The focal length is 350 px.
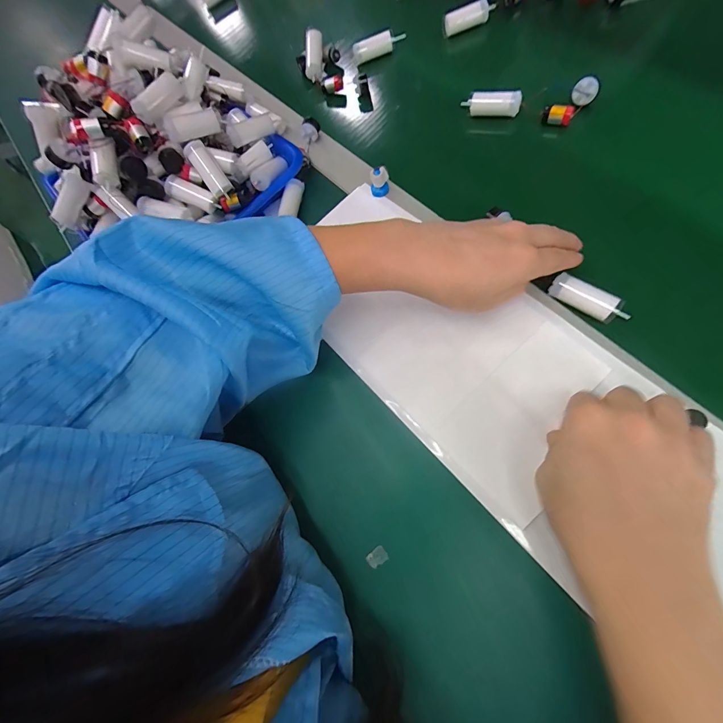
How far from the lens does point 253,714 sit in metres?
0.17

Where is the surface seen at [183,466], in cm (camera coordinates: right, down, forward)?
(-10.2, 6.0, 19.8)

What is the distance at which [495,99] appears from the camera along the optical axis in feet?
1.20

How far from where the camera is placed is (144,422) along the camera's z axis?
206mm

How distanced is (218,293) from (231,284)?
1.4 cm

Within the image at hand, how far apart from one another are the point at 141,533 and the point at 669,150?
1.11 metres

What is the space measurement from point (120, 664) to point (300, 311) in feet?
0.66

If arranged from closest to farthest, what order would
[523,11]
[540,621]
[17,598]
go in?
[17,598] < [540,621] < [523,11]

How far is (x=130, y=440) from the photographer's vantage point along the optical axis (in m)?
0.18

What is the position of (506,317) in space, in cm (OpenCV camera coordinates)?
(11.9, -3.6, 28.6)

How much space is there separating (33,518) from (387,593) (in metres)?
0.24

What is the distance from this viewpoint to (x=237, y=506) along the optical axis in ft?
0.73

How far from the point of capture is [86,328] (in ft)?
0.69

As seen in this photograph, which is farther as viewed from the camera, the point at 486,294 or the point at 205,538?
the point at 486,294

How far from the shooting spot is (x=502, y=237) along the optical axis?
0.769 ft

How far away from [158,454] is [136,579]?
5.8 centimetres

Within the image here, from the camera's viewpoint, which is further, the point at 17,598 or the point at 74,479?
the point at 74,479

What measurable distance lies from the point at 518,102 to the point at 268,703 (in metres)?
0.52

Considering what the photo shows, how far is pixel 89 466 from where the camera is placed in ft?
0.54

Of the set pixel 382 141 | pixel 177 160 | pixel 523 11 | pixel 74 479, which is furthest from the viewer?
pixel 382 141

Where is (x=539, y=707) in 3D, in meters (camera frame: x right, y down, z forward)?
(0.118, 0.230, 0.232)

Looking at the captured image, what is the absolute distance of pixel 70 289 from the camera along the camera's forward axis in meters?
0.22
